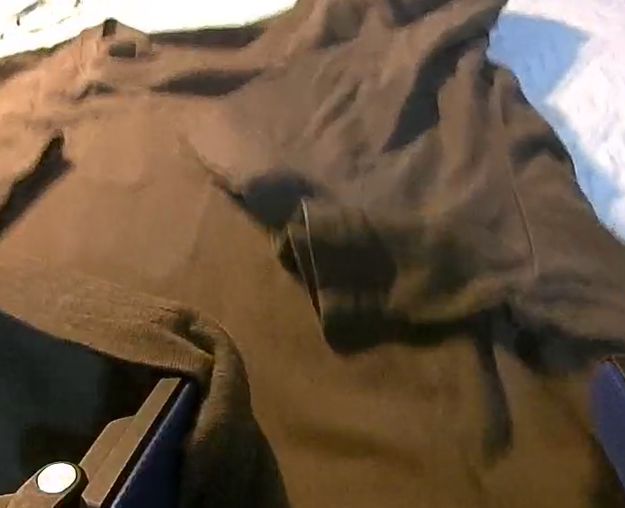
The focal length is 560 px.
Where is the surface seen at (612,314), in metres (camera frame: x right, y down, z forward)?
(0.088, 0.019, 0.146)

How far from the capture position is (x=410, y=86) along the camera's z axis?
9.74 inches

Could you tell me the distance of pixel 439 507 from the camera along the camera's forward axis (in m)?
0.131

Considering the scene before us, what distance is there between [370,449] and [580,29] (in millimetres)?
296

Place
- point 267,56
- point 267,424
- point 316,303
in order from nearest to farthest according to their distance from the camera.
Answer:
1. point 267,424
2. point 316,303
3. point 267,56

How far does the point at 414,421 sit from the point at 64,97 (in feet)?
0.989

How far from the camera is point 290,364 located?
17.9cm

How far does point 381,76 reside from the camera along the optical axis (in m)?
0.262

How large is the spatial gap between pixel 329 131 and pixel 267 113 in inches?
1.38

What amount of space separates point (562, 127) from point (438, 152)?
67 millimetres

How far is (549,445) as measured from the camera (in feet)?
0.451

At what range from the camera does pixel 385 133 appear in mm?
244

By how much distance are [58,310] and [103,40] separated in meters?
0.318

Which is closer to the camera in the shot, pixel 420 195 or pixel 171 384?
pixel 171 384

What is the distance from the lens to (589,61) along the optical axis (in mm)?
278

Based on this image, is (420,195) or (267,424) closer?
(267,424)

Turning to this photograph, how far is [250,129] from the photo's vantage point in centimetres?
26.1

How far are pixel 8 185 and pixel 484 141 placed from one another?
0.238 metres

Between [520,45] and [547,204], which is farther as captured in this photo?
[520,45]

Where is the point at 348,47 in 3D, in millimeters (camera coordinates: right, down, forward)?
(18, -112, 286)

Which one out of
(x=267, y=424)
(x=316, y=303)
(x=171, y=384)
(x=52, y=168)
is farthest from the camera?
(x=52, y=168)

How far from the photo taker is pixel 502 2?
28.5 centimetres

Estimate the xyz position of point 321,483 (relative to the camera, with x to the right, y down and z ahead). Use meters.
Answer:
(0.001, 0.063, 0.144)
